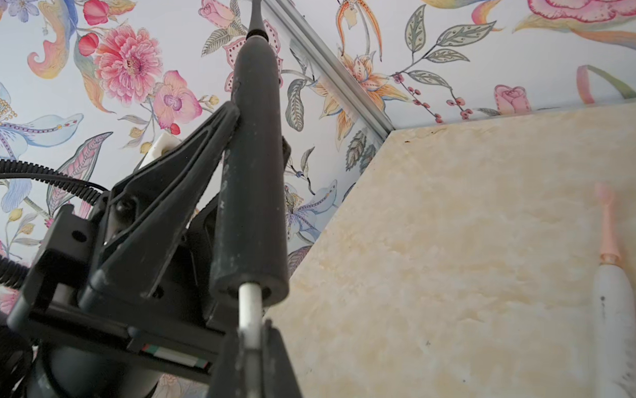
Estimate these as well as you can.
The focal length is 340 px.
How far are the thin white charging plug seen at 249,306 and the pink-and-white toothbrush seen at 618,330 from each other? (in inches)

12.8 in

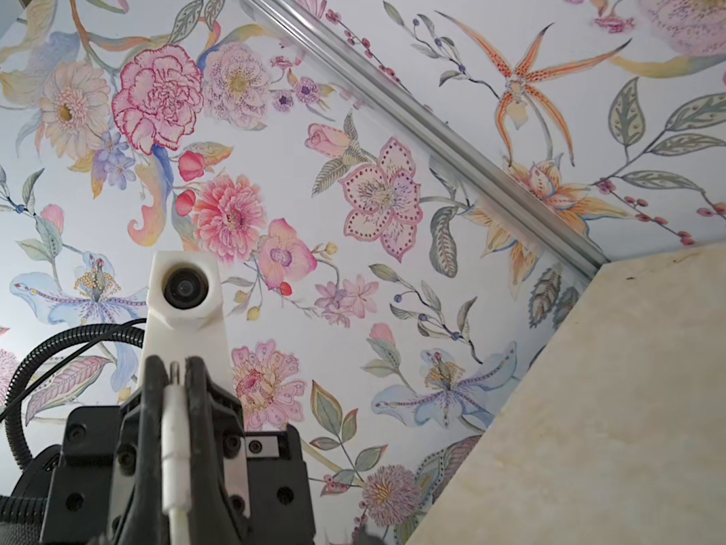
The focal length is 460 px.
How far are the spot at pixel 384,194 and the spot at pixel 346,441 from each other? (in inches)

14.6 in

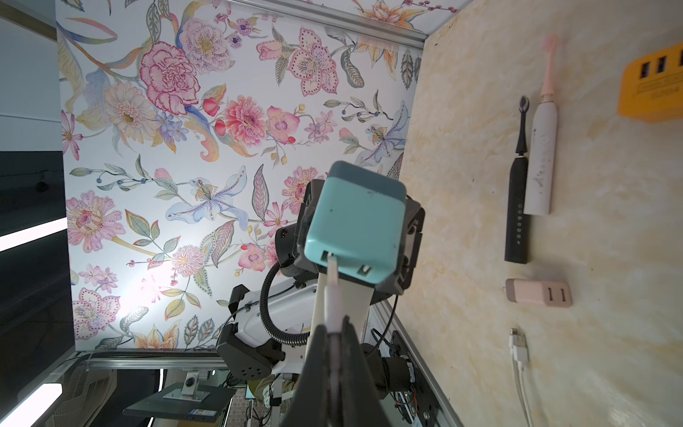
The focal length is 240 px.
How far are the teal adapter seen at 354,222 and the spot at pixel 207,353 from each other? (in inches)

37.9 in

